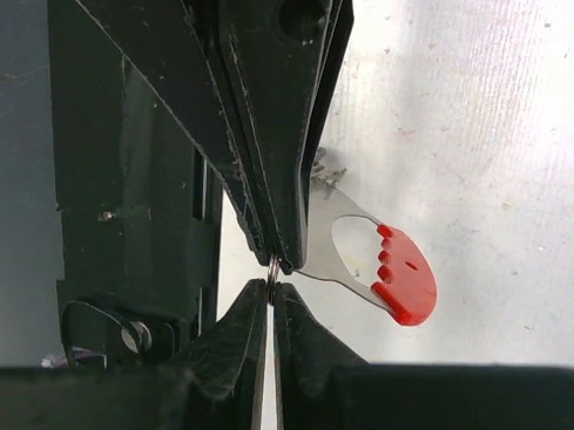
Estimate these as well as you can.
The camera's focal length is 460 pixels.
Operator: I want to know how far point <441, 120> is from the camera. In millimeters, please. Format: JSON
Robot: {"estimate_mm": 293}
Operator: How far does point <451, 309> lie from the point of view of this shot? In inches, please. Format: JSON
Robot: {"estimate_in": 12.3}
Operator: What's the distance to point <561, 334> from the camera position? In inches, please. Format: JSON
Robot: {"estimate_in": 11.6}
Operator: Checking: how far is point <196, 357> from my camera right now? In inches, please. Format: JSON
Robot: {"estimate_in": 3.3}
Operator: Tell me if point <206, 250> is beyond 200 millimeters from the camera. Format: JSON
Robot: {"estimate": true}
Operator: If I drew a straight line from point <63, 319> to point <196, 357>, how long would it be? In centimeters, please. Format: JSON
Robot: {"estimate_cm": 39.4}
